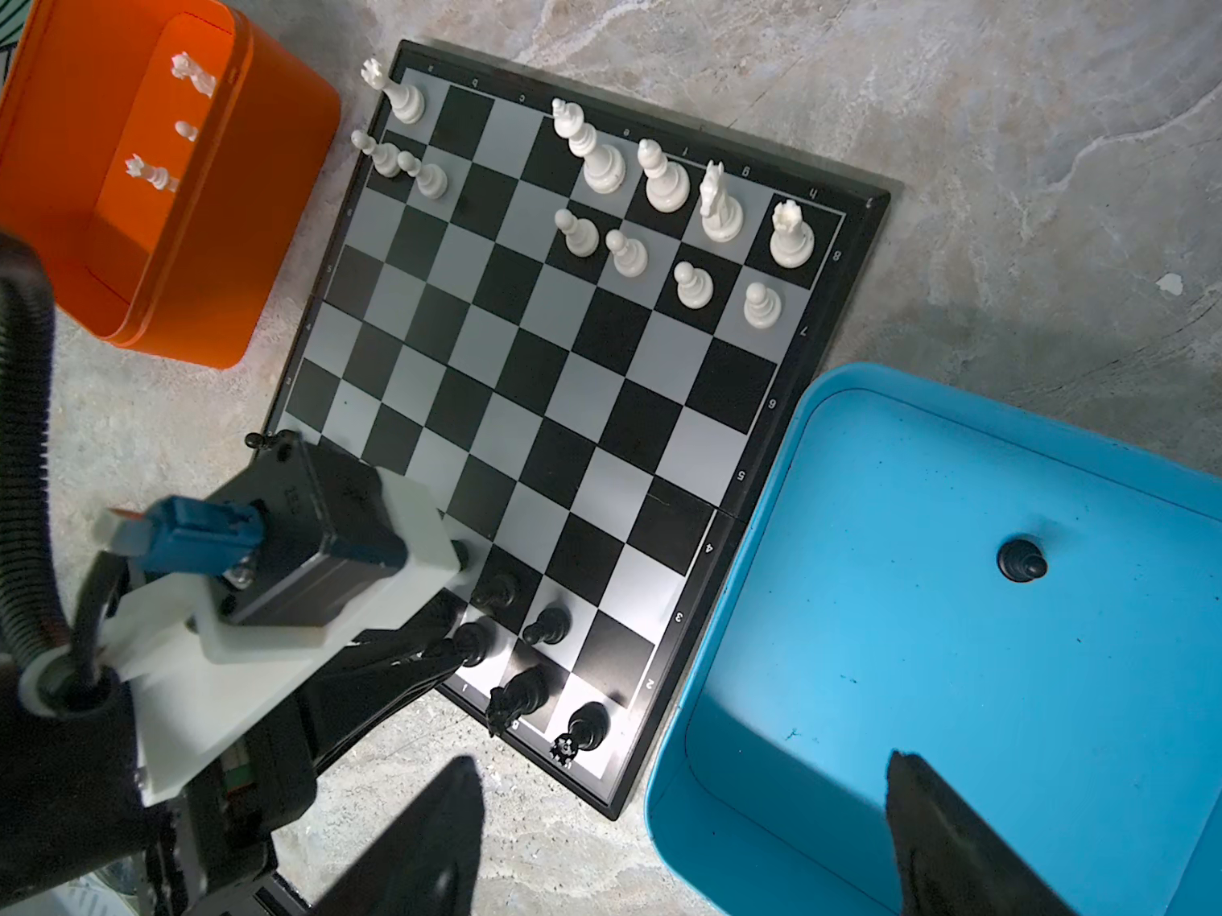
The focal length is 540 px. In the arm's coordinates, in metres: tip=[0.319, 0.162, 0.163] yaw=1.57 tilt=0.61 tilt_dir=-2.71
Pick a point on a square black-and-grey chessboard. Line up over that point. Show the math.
Square black-and-grey chessboard: pixel (587, 410)
Spot straight below the gripper: (772, 623)
Gap right in the picture ≈ -0.084 m
Gap up in the picture ≈ 0.092 m
Picture right, in the arm's axes = (cos(yaw), sin(yaw)) = (cos(1.57), sin(1.57)) = (0.001, 1.000)
Picture up, in the arm's axes = (-sin(yaw), cos(yaw)) = (-1.000, 0.001)
Move = gap right × picture right + gap up × picture up = -0.084 × (0.001, 1.000) + 0.092 × (-1.000, 0.001) = (-0.092, -0.084) m
Goal = tip + move = (0.319, 0.162) + (-0.092, -0.084) = (0.227, 0.078) m
Length of the move = √((-0.092)² + (-0.084)²) = 0.125 m
Lined up to begin with (within 0.02 m)? 0.125 ≥ 0.02, so no
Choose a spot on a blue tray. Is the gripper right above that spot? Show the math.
Blue tray: pixel (1171, 709)
Spot straight below the gripper: (772, 623)
Gap right in the picture ≈ 0.144 m
Gap up in the picture ≈ -0.023 m
Picture right, in the arm's axes = (cos(yaw), sin(yaw)) = (cos(1.57), sin(1.57)) = (0.001, 1.000)
Picture up, in the arm's axes = (-sin(yaw), cos(yaw)) = (-1.000, 0.001)
Move = gap right × picture right + gap up × picture up = 0.144 × (0.001, 1.000) + (-0.023) × (-1.000, 0.001) = (0.023, 0.144) m
Goal = tip + move = (0.319, 0.162) + (0.023, 0.144) = (0.342, 0.306) m
Length of the move = √(0.023² + 0.144²) = 0.146 m
Lined up (within 0.02 m)? 0.146 ≥ 0.02, so no
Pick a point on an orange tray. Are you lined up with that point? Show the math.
Orange tray: pixel (163, 263)
Spot straight below the gripper: (772, 623)
Gap right in the picture ≈ -0.317 m
Gap up in the picture ≈ 0.174 m
Picture right, in the arm's axes = (cos(yaw), sin(yaw)) = (cos(1.57), sin(1.57)) = (0.001, 1.000)
Picture up, in the arm's axes = (-sin(yaw), cos(yaw)) = (-1.000, 0.001)
Move = gap right × picture right + gap up × picture up = -0.317 × (0.001, 1.000) + 0.174 × (-1.000, 0.001) = (-0.174, -0.317) m
Goal = tip + move = (0.319, 0.162) + (-0.174, -0.317) = (0.145, -0.155) m
Length of the move = √((-0.174)² + (-0.317)²) = 0.362 m
Lined up (within 0.02 m)? 0.362 ≥ 0.02, so no
